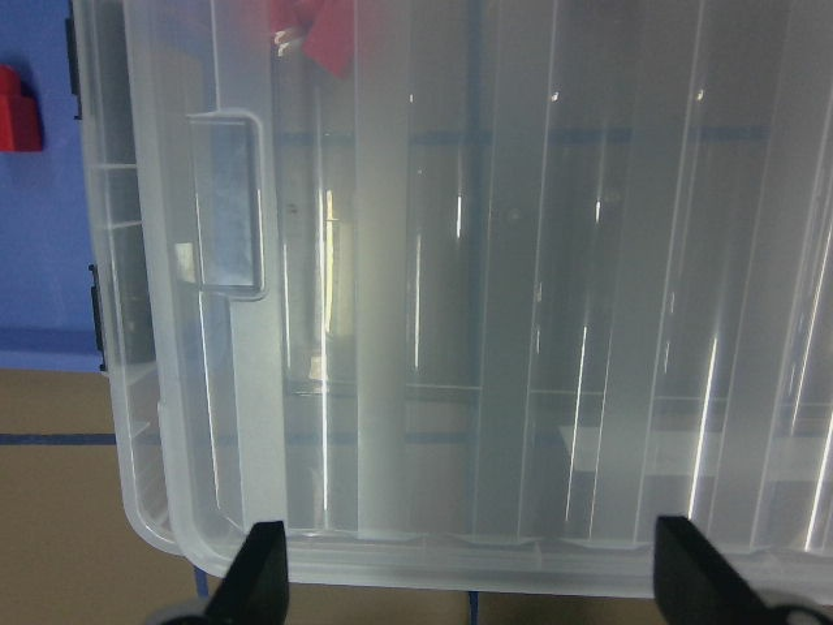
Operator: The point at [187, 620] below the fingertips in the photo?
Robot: Yes.
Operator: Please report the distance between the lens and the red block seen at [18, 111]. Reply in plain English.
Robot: The red block seen at [18, 111] appears at a camera distance of 41.2 cm.
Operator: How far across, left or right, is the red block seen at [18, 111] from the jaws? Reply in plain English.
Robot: In the left-right direction, the red block seen at [18, 111] is displaced from the claw by 29.0 cm to the left.
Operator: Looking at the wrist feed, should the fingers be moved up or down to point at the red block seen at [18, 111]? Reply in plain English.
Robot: Pointing the TCP at the red block seen at [18, 111] means moving it in the image up.
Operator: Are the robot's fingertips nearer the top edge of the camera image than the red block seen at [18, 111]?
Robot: No.
